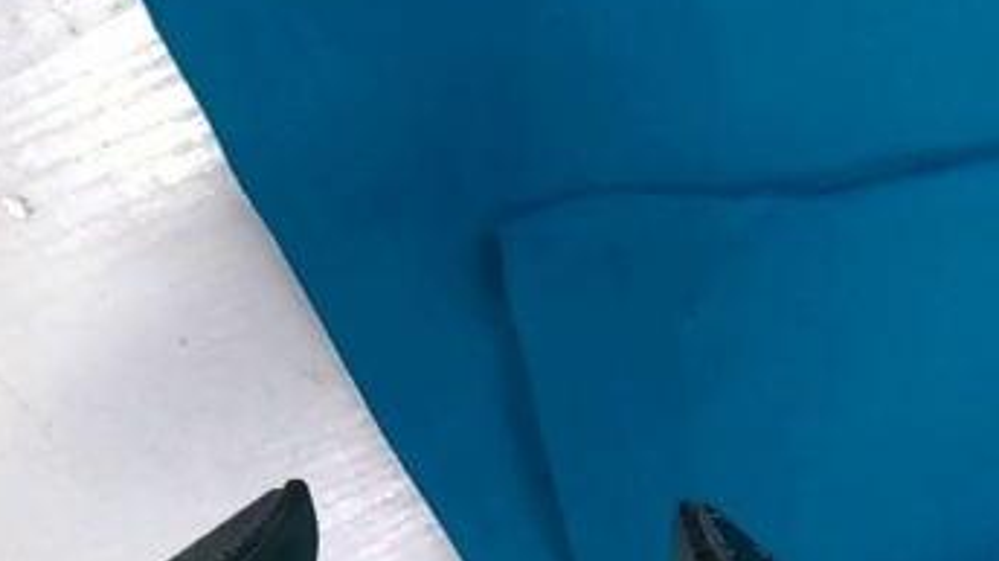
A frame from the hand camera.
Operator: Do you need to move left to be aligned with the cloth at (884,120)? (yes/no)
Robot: No
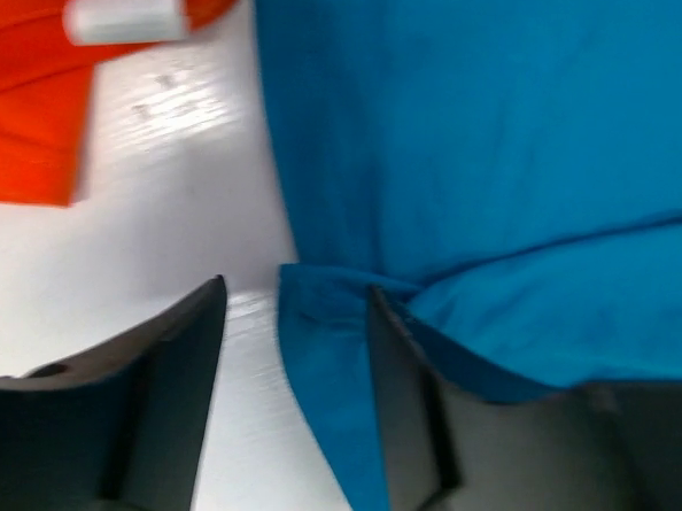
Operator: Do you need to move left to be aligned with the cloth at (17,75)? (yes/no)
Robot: Yes
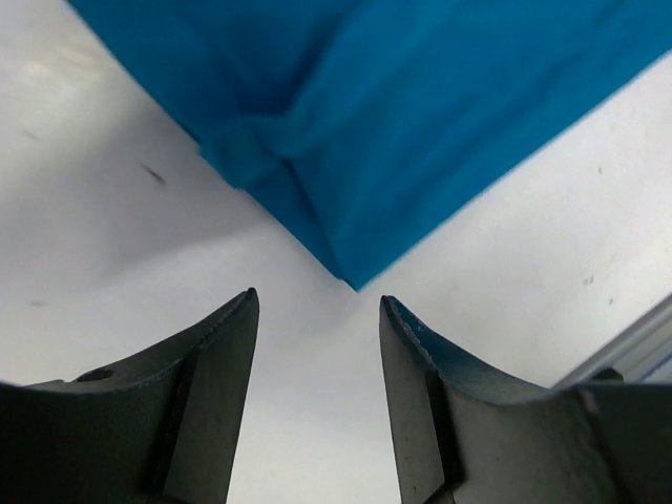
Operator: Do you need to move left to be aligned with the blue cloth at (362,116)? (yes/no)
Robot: No
